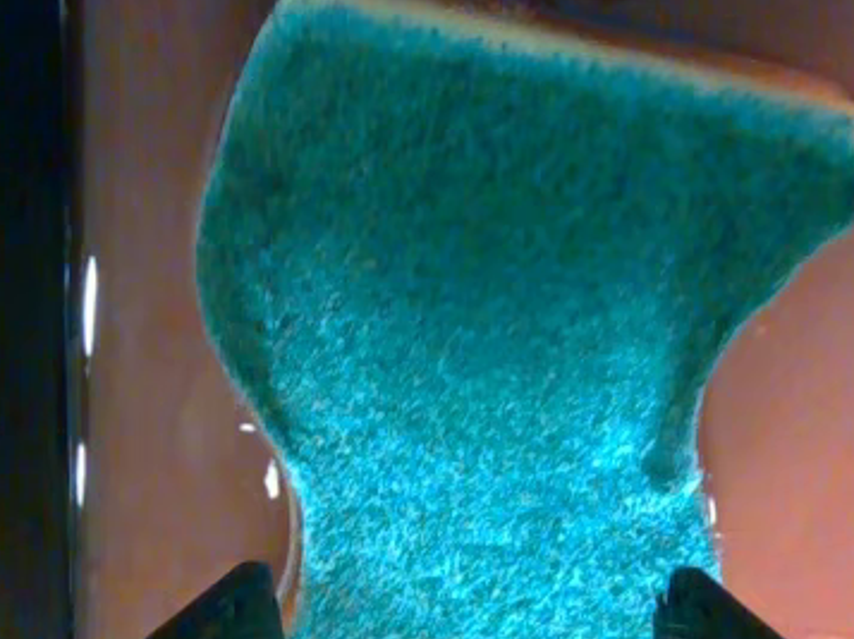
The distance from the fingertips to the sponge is 3.7 cm.
